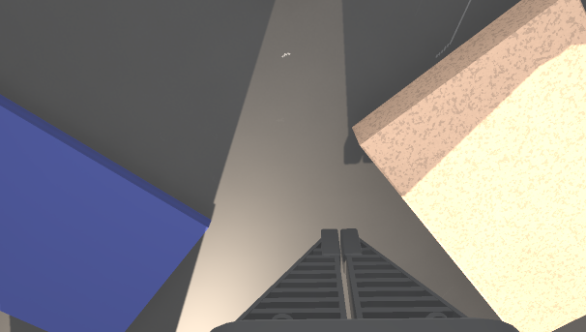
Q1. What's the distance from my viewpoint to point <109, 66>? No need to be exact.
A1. It's about 13 centimeters away.

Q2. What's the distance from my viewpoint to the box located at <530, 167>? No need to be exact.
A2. It's about 12 centimeters away.

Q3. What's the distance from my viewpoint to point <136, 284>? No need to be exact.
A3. It's about 16 centimeters away.

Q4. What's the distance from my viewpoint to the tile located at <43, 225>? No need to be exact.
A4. It's about 15 centimeters away.

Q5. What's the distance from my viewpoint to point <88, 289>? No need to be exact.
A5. It's about 16 centimeters away.

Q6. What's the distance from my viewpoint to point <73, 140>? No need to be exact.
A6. It's about 14 centimeters away.

